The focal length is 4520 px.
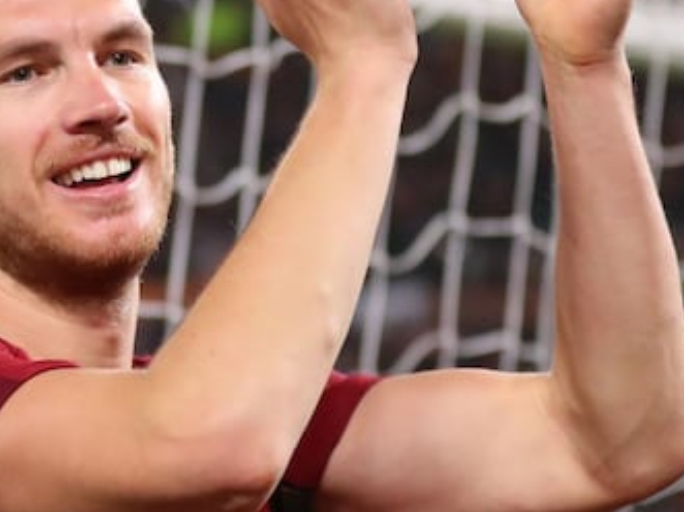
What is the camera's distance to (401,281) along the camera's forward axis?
20.3 metres

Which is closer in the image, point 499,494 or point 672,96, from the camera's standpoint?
point 499,494

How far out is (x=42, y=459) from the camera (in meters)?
3.32

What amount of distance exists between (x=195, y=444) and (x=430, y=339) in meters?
15.0

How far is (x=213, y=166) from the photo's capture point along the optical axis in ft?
70.3

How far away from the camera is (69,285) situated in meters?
3.85

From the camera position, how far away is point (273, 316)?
323 cm

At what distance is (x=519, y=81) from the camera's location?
73.3ft

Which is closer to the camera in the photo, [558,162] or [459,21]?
[558,162]

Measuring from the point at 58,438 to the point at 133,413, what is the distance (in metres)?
0.10

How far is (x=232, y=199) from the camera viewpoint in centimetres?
2118

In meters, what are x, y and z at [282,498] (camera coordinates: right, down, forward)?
(-0.05, 0.22, 4.13)

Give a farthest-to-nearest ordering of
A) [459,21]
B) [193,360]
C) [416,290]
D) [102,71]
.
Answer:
[416,290]
[459,21]
[102,71]
[193,360]

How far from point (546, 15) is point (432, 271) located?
16794 mm

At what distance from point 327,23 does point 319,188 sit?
19cm

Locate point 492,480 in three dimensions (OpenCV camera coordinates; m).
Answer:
(0.14, 0.20, 4.10)

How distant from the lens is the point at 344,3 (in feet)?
11.4

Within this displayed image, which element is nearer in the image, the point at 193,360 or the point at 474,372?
the point at 193,360

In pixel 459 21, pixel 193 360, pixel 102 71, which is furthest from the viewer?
pixel 459 21

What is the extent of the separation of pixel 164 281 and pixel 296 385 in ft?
60.0

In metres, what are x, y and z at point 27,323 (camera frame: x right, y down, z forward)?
(-0.27, 0.06, 3.91)

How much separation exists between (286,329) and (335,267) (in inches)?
3.1

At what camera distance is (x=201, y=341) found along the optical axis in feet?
10.6
